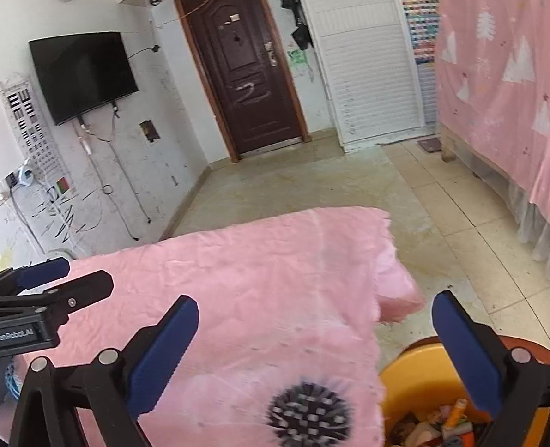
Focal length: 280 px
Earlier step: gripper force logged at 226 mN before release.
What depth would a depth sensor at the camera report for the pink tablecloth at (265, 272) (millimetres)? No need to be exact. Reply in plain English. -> Depth: 265mm.
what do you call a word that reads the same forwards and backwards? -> It's called a palindrome.
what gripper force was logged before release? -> 226 mN
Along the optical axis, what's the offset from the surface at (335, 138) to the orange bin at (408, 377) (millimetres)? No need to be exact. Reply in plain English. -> About -2486mm.
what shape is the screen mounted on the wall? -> It's a flat rectangle.
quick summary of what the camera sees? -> A room with scuffed white walls, a dark door and a wall-mounted screen, seen past black and blue grippers over a surface covered in pink cloth.
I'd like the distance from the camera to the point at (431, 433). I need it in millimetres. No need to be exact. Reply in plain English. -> It's roughly 299mm from the lens.
